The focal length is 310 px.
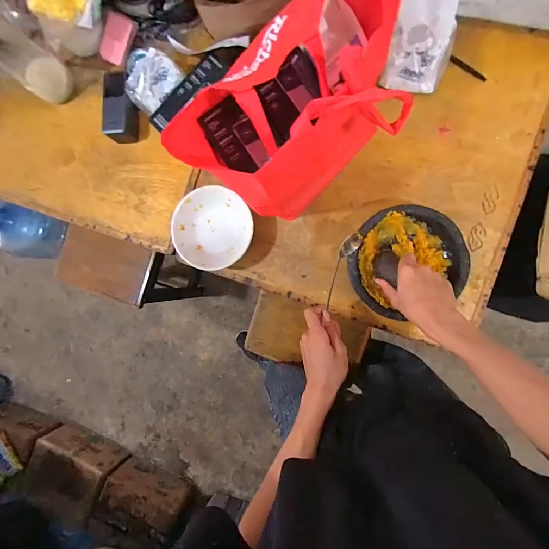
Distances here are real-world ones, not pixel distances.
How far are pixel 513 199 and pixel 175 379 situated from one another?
1342 millimetres

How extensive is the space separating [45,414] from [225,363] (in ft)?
2.928

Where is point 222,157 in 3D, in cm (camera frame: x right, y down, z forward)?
(-8.6, -19.3, 51.8)

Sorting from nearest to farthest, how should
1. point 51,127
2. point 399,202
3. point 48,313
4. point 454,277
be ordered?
point 454,277
point 399,202
point 51,127
point 48,313

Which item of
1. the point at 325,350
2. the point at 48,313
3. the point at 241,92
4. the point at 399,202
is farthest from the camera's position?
the point at 48,313

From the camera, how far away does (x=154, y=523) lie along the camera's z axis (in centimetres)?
124.4

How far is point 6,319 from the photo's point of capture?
1.506m

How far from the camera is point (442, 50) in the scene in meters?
0.513

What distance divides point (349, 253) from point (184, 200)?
325 mm

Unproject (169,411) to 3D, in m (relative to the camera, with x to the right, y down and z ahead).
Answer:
(-0.460, 0.600, 1.364)

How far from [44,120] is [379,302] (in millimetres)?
803

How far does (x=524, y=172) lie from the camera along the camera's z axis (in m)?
0.545

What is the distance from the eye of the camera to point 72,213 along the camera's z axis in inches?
27.41

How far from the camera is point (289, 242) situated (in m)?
0.617

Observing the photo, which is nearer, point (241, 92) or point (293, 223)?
point (241, 92)

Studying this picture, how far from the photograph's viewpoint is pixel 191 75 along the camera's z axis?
582 mm

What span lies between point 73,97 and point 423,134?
74.6 centimetres

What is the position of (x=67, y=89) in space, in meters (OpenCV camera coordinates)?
(-0.456, -0.407, 0.688)

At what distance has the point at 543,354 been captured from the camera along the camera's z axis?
111.5 cm

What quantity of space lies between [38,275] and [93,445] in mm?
823

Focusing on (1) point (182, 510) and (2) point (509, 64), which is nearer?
(2) point (509, 64)

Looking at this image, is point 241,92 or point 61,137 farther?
point 61,137

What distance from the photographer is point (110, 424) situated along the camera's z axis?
145.9 cm
